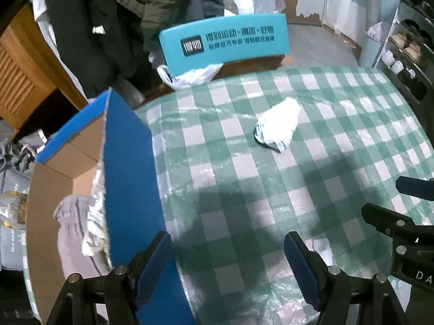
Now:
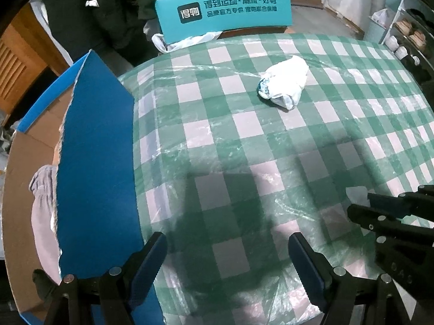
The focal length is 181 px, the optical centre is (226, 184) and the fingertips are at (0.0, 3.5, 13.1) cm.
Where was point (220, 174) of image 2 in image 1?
[221, 211]
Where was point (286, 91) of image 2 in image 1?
[277, 138]
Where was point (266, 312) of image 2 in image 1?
[258, 323]
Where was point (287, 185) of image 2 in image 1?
[277, 220]
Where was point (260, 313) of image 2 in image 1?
[253, 323]
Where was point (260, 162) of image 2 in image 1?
[255, 201]
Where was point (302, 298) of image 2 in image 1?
[289, 312]
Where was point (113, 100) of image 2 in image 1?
[135, 137]
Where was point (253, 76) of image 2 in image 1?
[250, 118]
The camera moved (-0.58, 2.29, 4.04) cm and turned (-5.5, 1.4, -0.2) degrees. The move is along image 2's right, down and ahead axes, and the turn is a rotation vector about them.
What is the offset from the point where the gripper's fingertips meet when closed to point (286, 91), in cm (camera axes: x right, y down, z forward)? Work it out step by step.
In image 1: (277, 138)
Lens distortion: too large to triangulate
Depth ≈ 17.8 cm
Right of the camera ≈ 6.7 cm
Down from the camera ≈ -10.6 cm
Offset = (right, down, depth) - fingertips = (6.7, -10.6, 17.8) - (0.0, 3.5, 13.1) = (6.7, -14.1, 4.7) cm
If I closed now, would that point be between the fingertips? no
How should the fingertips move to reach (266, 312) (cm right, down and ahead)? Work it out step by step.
In image 1: (258, 323)
Lens distortion: large, but it mostly cancels out here
Without the rotation = (258, 323) rotated by (5.5, -1.4, 0.2) degrees = (251, 297)
Parallax in x = 251 - 266 = -15 px
Pixels from centre = 251 - 226 = 25 px
Depth = (focal length * move right - pixels from centre * move ahead) / parallax = (181 * (-0.58) - 25 * 4.04) / (-15) = (-104.98 - 101) / (-15) = -205.98 / (-15) = 13.7 cm
Right of the camera ≈ 3.8 cm
Down from the camera ≈ 12.1 cm
Offset = (right, down, depth) - fingertips = (3.8, 12.1, 13.7) - (0.0, 3.5, 13.1) = (3.8, 8.6, 0.6) cm
If I closed now, would that point be between the fingertips? no
